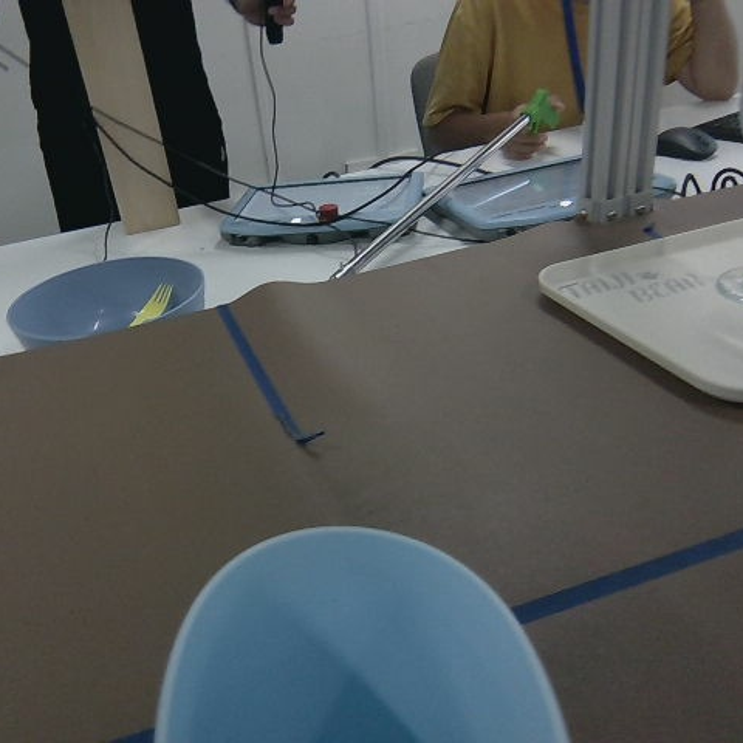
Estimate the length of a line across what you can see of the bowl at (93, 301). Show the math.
True span ≈ 19.5 cm
Edge pixels: (9, 320), (201, 274)
Span in pixels = sqrt((201 - 9)^2 + (320 - 274)^2) = 197 px
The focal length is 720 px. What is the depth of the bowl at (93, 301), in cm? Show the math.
Depth = focal length * true span / span in pixels = 720 * 19.5 / 197 = 71.3 cm
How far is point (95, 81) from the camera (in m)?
1.067
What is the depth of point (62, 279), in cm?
77.3
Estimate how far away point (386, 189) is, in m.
1.094
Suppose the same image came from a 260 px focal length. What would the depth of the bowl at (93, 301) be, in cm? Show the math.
Depth = focal length * true span / span in pixels = 260 * 19.5 / 197 = 25.7 cm
